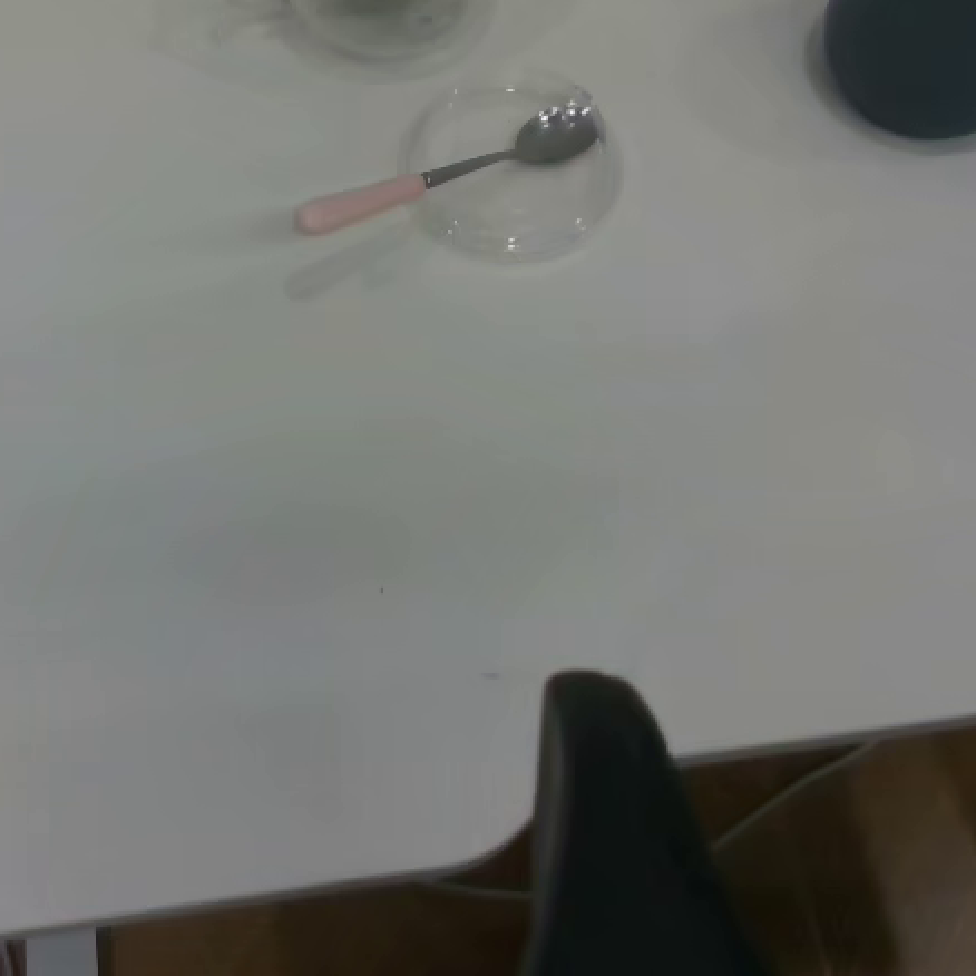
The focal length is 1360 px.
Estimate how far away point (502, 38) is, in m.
0.595
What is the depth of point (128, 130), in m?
0.582
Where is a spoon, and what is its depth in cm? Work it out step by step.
Position in the image: (553, 134)
Edges: (305, 233), (593, 120)
Span in pixels = sqrt((593 - 305)**2 + (233 - 120)**2) = 309 px
Real span ~ 13.1 cm
Depth = focal length * real span / span in pixels = 1360 * 13.1 / 309 = 57.7 cm
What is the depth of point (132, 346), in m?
0.537
